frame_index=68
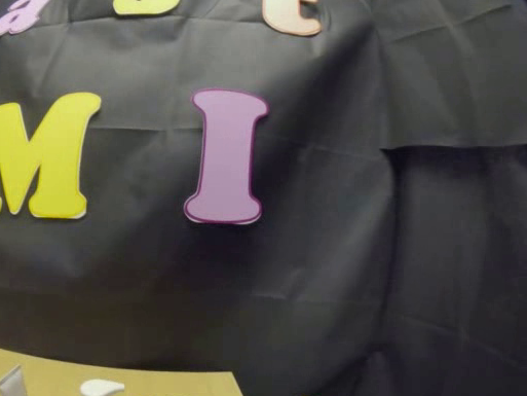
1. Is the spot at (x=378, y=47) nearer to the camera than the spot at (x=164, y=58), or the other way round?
The spot at (x=164, y=58).
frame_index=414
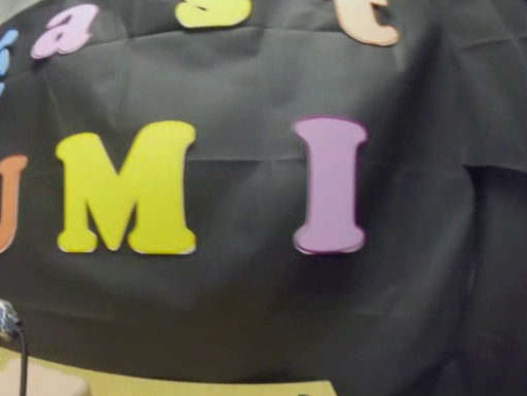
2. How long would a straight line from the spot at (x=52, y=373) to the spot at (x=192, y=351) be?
13.0 in.
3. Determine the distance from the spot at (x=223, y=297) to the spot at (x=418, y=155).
22.4 in.
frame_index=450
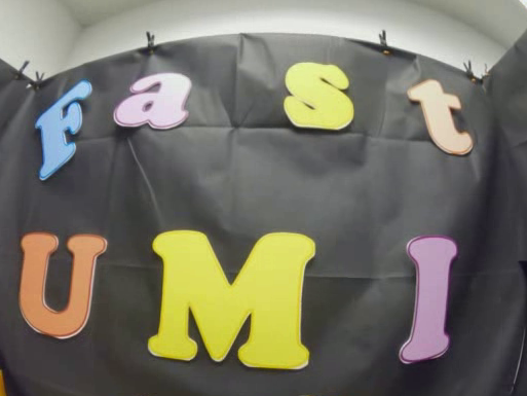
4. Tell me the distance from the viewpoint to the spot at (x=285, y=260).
26.0 in.
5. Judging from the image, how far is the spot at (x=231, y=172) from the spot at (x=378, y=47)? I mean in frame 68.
25.2 in.
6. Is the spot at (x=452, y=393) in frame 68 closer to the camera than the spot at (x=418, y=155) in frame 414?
Yes.
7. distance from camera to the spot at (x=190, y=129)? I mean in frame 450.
30.8 in.
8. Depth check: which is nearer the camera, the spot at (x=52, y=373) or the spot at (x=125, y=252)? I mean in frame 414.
The spot at (x=52, y=373).
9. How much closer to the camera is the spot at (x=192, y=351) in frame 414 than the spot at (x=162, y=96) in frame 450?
6.0 in.
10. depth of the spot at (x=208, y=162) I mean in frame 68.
27.0 in.
